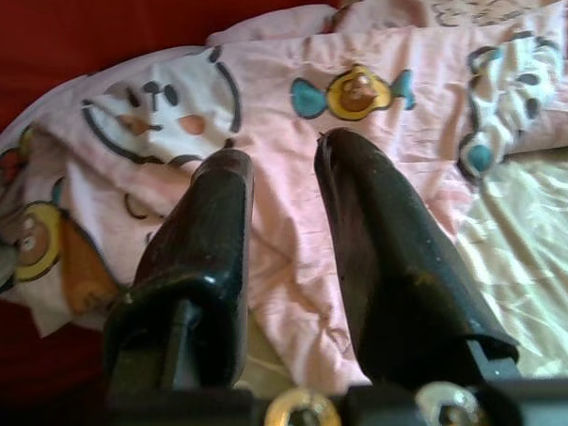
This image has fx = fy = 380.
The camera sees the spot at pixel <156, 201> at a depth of 0.358 meters.
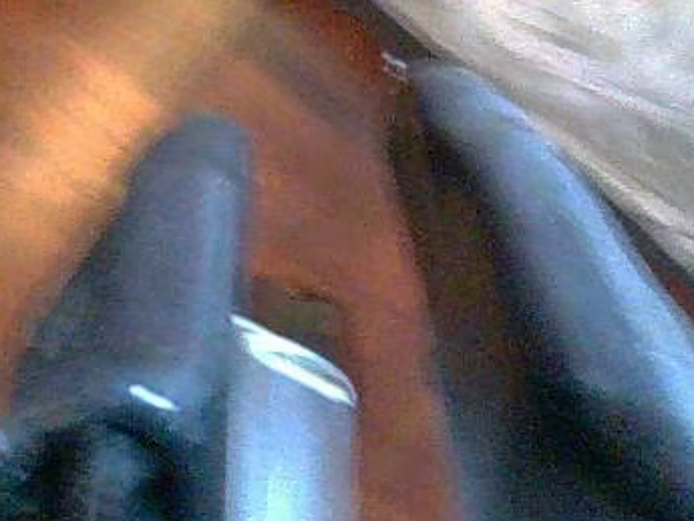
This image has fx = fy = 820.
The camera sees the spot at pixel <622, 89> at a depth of 0.373 meters.
